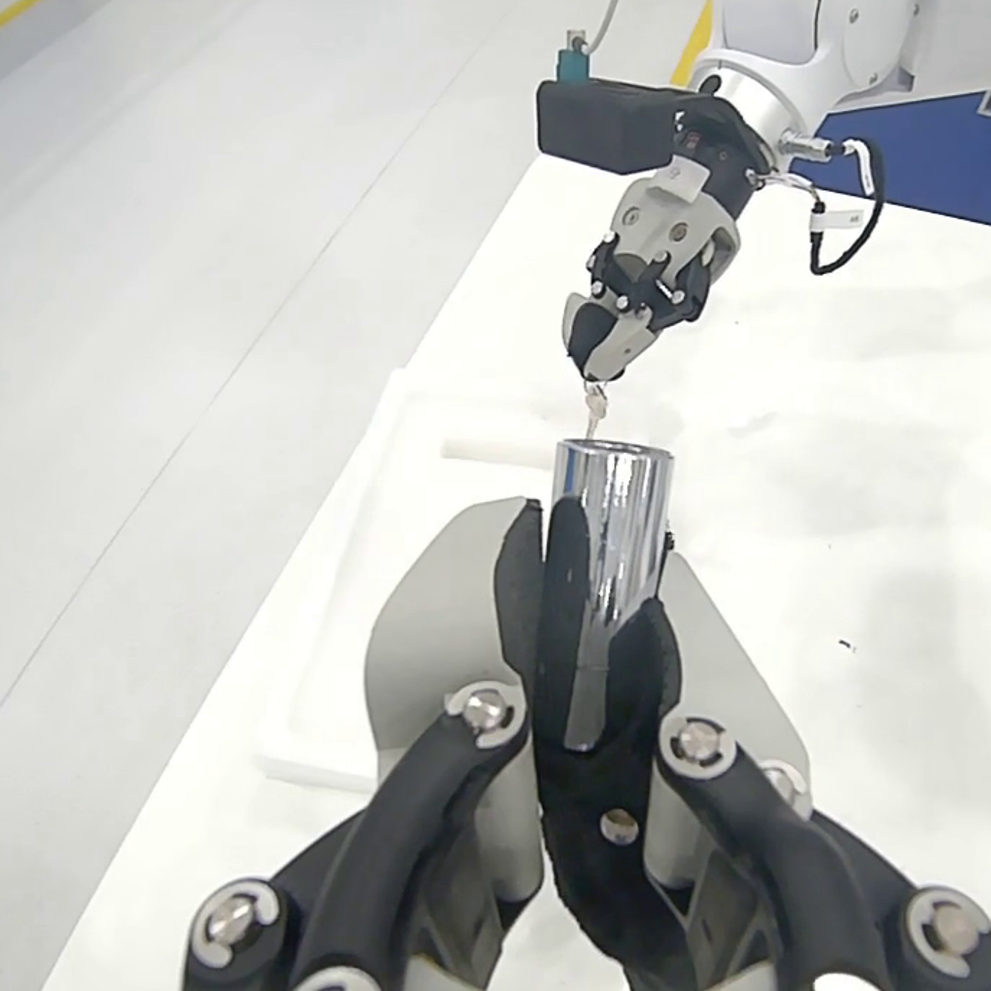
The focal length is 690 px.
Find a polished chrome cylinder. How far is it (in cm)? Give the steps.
Location: (612, 489)
Opposite edges: (587, 747), (616, 441)
Size in pixels = √((616 - 587)² + (747 - 441)²) = 307 px
Actual size ≈ 5.3 cm
Distance from the camera = focal length × actual size / size in pixels = 690 × 5.3 / 307 = 11.9 cm
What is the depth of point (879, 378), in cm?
59.2
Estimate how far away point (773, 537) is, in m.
0.51
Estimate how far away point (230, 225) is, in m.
1.64
